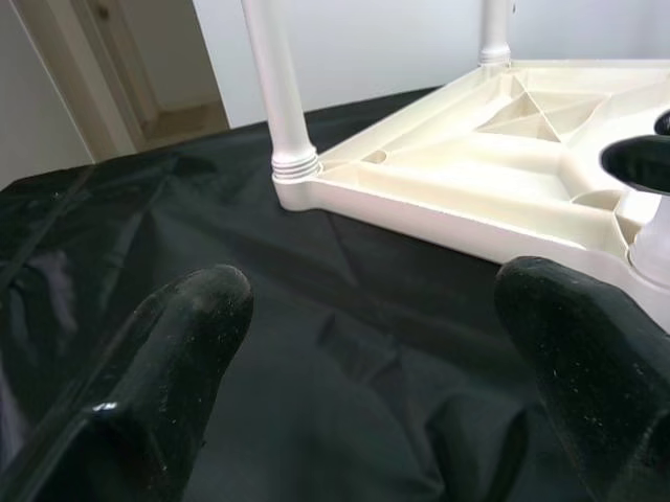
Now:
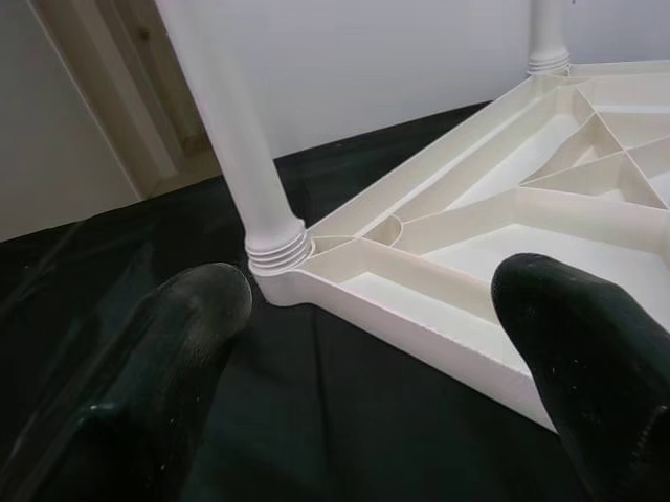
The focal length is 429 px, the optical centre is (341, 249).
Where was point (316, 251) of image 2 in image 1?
[324, 170]
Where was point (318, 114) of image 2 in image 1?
[309, 86]
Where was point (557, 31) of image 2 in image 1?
[501, 33]
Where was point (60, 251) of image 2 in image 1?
[90, 182]
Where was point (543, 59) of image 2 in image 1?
[491, 54]
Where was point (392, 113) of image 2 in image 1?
[369, 90]
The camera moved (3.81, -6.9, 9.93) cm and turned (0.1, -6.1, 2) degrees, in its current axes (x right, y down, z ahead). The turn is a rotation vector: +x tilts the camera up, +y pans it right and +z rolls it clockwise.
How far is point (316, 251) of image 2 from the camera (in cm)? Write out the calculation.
Same point in image 1: (324, 170)
Lens distortion: small
Corrected for the turn = (324, 170) rotated by (-0.1, 6.1, -2) degrees = (367, 171)
Disparity in y = 171 - 251 = -80 px
Pixels from centre = 171 - 249 = -78 px
Depth = (focal length * move down - pixels from centre * move ahead) / disparity = (429 * (-6.9) - (-78) * 9.93) / (-80) = (-2960.1 - (-774.54)) / (-80) = -2185.56 / (-80) = 27.3 cm
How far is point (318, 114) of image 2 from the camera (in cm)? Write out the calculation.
Same point in image 1: (309, 86)
Lens distortion: small
Corrected for the turn = (309, 86) rotated by (-0.1, 6.1, -2) degrees = (349, 88)
Disparity in x = 349 - 318 = 31 px
Pixels from centre = 349 - 341 = 8 px
Depth = (focal length * move right - pixels from centre * move ahead) / disparity = (429 * 3.81 - 8 * 9.93) / 31 = (1634.49 - 79.44) / 31 = 1555.05 / 31 = 50.2 cm
